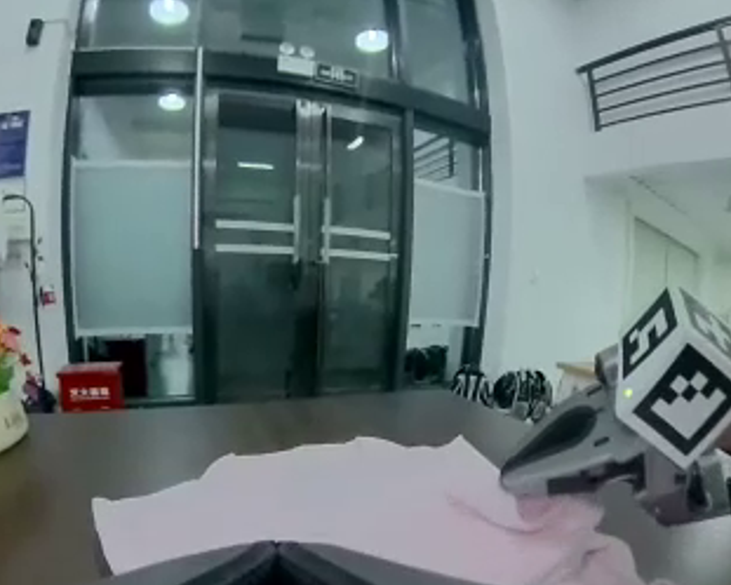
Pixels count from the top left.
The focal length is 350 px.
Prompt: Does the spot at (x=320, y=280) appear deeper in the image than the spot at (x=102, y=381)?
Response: yes

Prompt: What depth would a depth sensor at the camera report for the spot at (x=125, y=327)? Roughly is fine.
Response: 7 ft

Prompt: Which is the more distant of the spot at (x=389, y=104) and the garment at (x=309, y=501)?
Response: the spot at (x=389, y=104)

